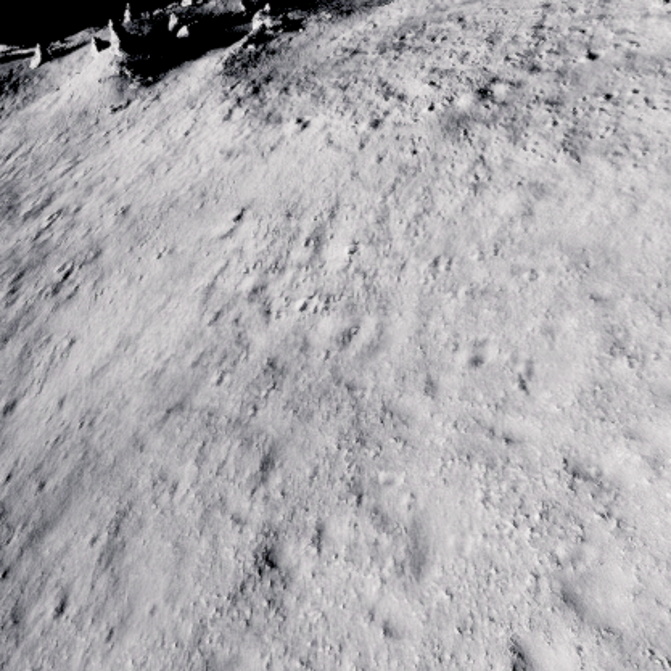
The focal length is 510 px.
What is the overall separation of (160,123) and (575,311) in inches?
1353

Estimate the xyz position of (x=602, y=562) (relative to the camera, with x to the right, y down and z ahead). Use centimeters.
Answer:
(398, 341, 767)

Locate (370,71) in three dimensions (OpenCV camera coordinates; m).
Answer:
(1.87, -14.37, 29.46)

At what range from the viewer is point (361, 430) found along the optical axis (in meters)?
11.6

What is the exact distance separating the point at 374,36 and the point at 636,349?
33508 mm

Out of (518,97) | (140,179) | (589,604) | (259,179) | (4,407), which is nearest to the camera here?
(589,604)

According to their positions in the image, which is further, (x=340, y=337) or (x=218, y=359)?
(x=218, y=359)

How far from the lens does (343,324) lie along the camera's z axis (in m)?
14.6

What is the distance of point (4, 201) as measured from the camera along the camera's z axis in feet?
114

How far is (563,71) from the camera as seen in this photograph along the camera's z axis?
20304 millimetres

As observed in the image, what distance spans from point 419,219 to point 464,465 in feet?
30.9

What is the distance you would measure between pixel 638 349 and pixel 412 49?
82.9 ft

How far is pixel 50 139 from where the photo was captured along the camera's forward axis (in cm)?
4399

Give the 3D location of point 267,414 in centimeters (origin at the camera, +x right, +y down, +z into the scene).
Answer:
(-174, 204, 1295)

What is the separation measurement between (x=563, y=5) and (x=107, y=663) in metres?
30.9

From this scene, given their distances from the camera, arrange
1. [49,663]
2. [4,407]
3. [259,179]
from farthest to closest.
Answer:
[259,179], [4,407], [49,663]

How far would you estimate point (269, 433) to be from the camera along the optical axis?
12.4 m

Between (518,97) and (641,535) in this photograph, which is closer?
(641,535)

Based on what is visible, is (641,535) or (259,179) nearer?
(641,535)

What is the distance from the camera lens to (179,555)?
10.5 m

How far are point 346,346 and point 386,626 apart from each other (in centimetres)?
727

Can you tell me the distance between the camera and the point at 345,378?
42.7 feet

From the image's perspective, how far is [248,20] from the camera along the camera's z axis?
72281 mm
